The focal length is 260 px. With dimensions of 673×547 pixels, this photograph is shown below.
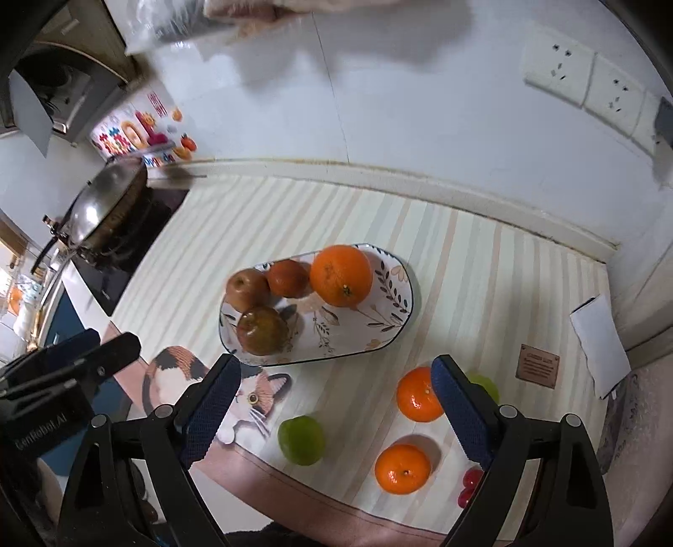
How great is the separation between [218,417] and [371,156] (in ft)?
1.426

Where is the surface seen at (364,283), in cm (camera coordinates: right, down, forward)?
(3.4, -0.3, 30.3)

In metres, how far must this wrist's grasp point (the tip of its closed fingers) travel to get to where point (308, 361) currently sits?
0.190

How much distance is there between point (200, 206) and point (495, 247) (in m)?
0.631

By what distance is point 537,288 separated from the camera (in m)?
0.311

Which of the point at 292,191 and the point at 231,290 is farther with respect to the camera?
the point at 292,191

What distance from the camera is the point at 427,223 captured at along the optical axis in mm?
402

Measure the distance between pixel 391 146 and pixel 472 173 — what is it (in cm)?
13.6

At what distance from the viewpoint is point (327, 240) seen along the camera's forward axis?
423 millimetres

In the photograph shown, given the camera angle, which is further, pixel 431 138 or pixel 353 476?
pixel 431 138

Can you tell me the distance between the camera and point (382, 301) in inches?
13.65

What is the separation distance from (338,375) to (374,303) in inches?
4.24

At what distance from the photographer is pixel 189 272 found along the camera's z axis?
45.9cm

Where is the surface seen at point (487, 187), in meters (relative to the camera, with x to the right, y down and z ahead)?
(0.247, -0.161, 0.349)

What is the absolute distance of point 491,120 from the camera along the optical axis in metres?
0.247

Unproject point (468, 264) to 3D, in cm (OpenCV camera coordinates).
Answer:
(20.1, -3.3, 35.4)

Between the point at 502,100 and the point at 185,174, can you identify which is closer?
the point at 502,100

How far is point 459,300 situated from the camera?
0.333 meters

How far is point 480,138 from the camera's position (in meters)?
0.282

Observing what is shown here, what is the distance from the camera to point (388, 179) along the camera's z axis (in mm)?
423

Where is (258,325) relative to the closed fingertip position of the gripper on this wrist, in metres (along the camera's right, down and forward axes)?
(-0.093, 0.010, 0.175)

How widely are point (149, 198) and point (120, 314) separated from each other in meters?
0.312

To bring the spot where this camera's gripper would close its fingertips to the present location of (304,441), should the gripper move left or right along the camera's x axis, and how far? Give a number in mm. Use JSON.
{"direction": "left", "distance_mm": 34}

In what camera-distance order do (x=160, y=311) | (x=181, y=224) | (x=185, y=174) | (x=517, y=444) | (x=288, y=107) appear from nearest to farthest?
(x=517, y=444)
(x=288, y=107)
(x=160, y=311)
(x=181, y=224)
(x=185, y=174)

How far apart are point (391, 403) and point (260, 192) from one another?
474 mm

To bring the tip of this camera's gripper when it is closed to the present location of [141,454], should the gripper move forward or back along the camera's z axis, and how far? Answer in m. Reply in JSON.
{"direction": "back", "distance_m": 0.075}

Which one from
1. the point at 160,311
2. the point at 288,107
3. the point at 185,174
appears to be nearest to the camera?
the point at 288,107
